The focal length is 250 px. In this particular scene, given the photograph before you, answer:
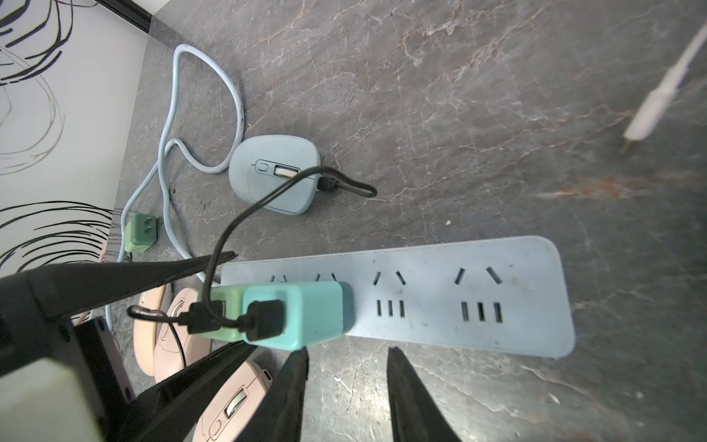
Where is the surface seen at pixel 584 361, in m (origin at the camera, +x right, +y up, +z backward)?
(0.104, -0.058, -0.108)

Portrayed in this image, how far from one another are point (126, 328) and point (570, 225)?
21.25 inches

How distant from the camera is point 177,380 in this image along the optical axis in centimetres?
14.6

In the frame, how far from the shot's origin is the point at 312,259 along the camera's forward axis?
0.165 metres

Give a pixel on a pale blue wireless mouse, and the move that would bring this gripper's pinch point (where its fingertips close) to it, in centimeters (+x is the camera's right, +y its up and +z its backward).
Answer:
(273, 172), offset (-5.6, 8.4, -9.5)

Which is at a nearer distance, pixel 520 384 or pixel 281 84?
pixel 520 384

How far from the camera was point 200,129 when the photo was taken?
33.2cm

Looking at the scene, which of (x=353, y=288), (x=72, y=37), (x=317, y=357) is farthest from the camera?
(x=72, y=37)

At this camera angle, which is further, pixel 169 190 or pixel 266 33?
pixel 169 190

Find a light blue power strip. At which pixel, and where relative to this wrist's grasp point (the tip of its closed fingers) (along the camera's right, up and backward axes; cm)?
(439,302), offset (4.4, 1.4, -2.3)

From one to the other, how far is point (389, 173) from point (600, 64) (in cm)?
11.3

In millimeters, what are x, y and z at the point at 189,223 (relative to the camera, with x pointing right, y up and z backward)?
(-199, -5, -315)

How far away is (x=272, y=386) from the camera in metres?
0.074

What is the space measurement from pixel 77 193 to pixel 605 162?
2.509 ft

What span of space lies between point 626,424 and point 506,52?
0.172m

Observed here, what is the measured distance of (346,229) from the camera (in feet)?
0.605

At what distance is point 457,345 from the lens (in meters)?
0.112

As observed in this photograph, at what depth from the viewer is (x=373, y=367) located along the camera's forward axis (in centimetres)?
15.9

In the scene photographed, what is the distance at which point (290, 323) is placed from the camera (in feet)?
0.347
